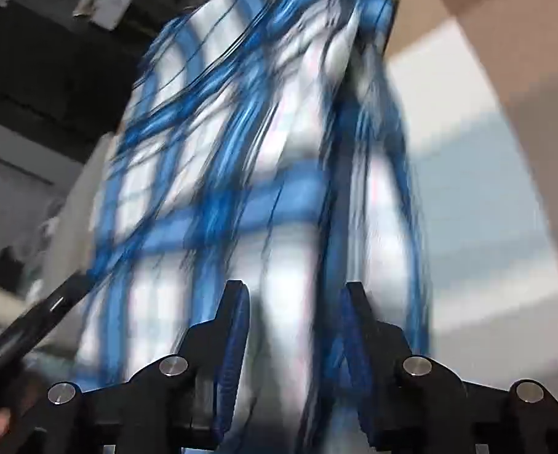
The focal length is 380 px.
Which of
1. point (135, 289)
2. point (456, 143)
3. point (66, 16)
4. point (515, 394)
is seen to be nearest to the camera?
point (515, 394)

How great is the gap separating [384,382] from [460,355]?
51mm

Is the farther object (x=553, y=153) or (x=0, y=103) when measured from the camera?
(x=0, y=103)

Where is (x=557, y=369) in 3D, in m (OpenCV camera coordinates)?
(0.084, 0.046, 0.087)

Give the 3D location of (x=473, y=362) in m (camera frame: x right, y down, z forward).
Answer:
(0.064, 0.047, 0.110)

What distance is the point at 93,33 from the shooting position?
1.631m

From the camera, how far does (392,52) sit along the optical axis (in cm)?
18.8

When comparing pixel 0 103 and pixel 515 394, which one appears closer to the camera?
pixel 515 394

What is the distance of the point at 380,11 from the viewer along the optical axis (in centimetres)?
18.8

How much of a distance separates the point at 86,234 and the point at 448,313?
488 mm

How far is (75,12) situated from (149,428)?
7.081ft

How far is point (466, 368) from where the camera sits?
0.111 meters

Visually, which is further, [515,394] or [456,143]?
[456,143]

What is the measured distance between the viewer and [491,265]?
117 millimetres

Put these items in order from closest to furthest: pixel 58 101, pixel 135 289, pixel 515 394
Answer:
pixel 515 394
pixel 135 289
pixel 58 101

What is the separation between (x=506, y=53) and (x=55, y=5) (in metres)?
2.152

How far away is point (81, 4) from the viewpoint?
5.045 feet

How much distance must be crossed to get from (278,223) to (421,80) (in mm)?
101

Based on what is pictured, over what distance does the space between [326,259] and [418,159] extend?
0.205 ft

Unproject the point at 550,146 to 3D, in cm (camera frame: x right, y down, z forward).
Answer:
(9.8, -2.7, 10.9)

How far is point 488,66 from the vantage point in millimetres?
138

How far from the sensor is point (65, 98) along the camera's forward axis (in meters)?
1.997

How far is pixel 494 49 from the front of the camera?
0.451 ft
